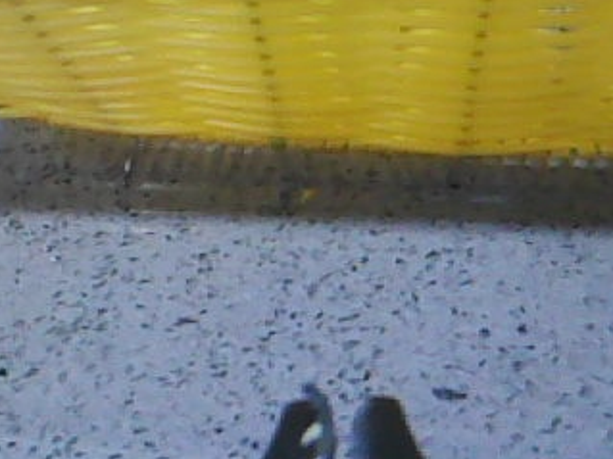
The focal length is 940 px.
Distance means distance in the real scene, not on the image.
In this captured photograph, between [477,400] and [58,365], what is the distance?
0.081 metres

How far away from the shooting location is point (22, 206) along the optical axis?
0.225 metres

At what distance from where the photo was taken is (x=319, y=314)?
193mm

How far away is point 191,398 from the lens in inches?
7.00

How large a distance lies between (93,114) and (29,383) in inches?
2.73

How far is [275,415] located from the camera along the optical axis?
17.4 cm

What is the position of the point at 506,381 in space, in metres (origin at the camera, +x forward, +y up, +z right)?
(0.178, -0.029, 0.038)

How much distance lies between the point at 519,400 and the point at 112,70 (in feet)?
0.353

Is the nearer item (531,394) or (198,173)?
(531,394)

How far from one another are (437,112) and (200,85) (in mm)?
52

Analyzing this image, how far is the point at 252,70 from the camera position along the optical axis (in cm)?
19.6

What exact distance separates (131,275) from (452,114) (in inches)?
3.10

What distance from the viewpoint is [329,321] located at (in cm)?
19.2

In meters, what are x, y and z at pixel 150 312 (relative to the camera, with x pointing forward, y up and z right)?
(0.196, -0.017, -0.032)

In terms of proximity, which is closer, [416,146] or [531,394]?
[531,394]

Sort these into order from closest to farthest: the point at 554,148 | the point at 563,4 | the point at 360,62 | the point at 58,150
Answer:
1. the point at 563,4
2. the point at 360,62
3. the point at 554,148
4. the point at 58,150

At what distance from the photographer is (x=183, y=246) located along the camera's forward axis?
0.695 ft

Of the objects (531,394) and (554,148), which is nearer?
(531,394)

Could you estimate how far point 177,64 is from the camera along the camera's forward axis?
0.645ft

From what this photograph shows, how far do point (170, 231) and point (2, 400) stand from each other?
55mm

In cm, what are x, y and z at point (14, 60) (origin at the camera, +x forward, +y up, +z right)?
(20.3, 3.6, -6.2)

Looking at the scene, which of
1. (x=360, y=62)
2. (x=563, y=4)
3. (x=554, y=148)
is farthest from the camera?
(x=554, y=148)

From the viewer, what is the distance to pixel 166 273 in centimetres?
20.5
